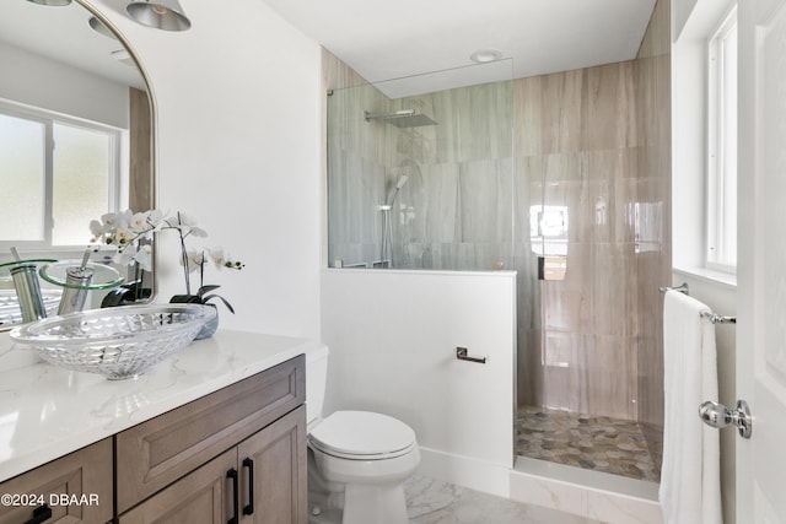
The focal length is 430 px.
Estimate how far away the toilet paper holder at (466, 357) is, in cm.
217.0
